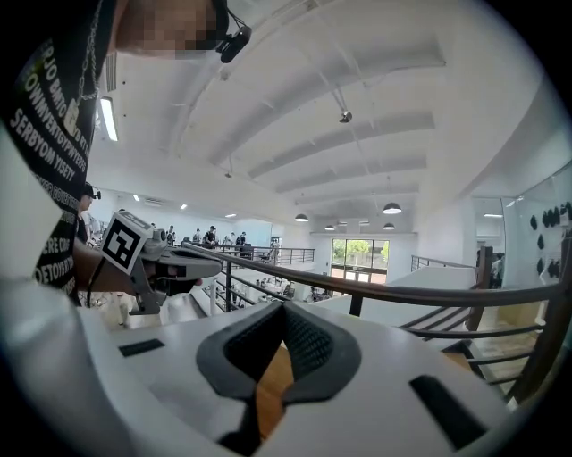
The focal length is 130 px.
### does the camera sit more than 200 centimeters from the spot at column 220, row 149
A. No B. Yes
B

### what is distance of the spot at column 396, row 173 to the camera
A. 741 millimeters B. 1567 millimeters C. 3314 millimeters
C

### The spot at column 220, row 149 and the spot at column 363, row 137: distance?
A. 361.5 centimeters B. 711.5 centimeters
A

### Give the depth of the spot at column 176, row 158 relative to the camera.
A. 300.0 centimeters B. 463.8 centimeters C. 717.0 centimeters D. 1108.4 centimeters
A

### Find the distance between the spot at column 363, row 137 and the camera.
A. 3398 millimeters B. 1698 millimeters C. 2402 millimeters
C

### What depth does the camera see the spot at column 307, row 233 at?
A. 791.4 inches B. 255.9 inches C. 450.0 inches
B

